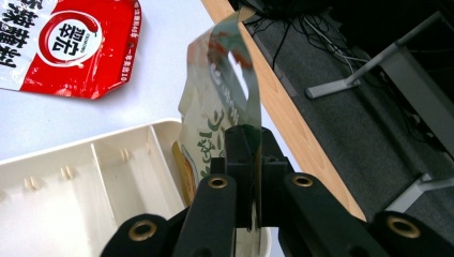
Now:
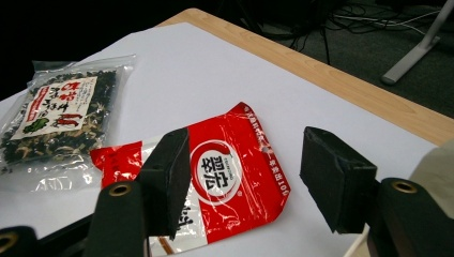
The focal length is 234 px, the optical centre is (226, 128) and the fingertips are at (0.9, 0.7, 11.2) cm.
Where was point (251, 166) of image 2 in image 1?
[107, 51]
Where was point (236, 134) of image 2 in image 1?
[113, 21]
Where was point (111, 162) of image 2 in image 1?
out of view
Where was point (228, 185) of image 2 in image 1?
[75, 55]
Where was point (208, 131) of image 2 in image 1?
[88, 5]
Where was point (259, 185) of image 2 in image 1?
[104, 68]
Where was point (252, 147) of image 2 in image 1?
[120, 38]
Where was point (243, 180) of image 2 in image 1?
[92, 58]
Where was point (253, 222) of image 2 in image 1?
[77, 91]
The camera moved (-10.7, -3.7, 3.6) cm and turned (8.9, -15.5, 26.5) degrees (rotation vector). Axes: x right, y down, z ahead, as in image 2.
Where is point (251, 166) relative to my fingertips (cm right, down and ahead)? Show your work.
Same point in image 1: (107, 51)
Lens distortion: small
Without the rotation = (107, 51) rotated by (-8.9, 15.5, -26.5) degrees = (168, 134)
Shift in x = 168 - 251 = -83 px
Pixels from centre = 168 - 226 = -58 px
Depth = (focal length × move right - pixels from centre × move ahead) / shift = (234 × (-10.7) - (-58) × 3.6) / (-83) = (-2503.8 - (-208.8)) / (-83) = -2295 / (-83) = 27.7 cm
Right of the camera = (x - centre x) × depth / focal length = (251 - 226) × 27.7 / 234 = 3.0 cm
Down from the camera = (y - centre y) × depth / focal length = (166 - 128) × 27.7 / 234 = 4.5 cm
Offset = (right, down, depth) - fingertips = (3.0, 4.5, 27.7) - (0.9, 0.7, 11.2) = (2.1, 3.8, 16.5) cm
Would the fingertips close on that exact spot? no
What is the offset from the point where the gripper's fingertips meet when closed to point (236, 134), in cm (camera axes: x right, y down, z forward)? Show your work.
Same point in image 1: (113, 21)
Lens distortion: small
Without the rotation = (113, 21) rotated by (-8.9, 15.5, -26.5) degrees = (162, 109)
Shift in x = 162 - 236 = -74 px
Pixels from centre = 162 - 226 = -64 px
Depth = (focal length × move right - pixels from centre × move ahead) / shift = (234 × (-10.7) - (-64) × 3.6) / (-74) = (-2503.8 - (-230.4)) / (-74) = -2273.4 / (-74) = 30.7 cm
Right of the camera = (x - centre x) × depth / focal length = (236 - 226) × 30.7 / 234 = 1.3 cm
Down from the camera = (y - centre y) × depth / focal length = (134 - 128) × 30.7 / 234 = 0.8 cm
Offset = (right, down, depth) - fingertips = (1.3, 0.8, 30.7) - (0.9, 0.7, 11.2) = (0.4, 0.1, 19.5) cm
Would the fingertips close on that exact spot? no
